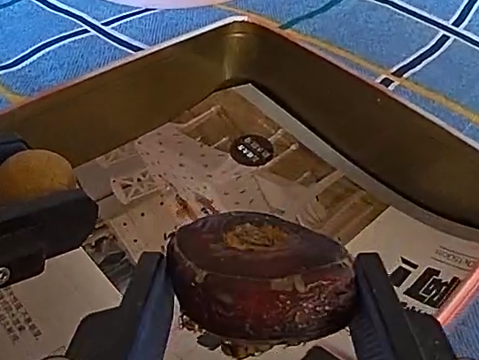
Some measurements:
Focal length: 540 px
[request] Camera-to-dark fruit at pixel x=261, y=288 range? Use cm. Spell it out.
[reply] ten centimetres
[request] Would the dark fruit at pixel x=261, y=288 go between two walls 1 centimetre apart? Return a boolean.
[reply] false
[request] From the camera, how far is the yellowish fruit at pixel x=31, y=178? Use cm. Spell it out.
[reply] fourteen centimetres
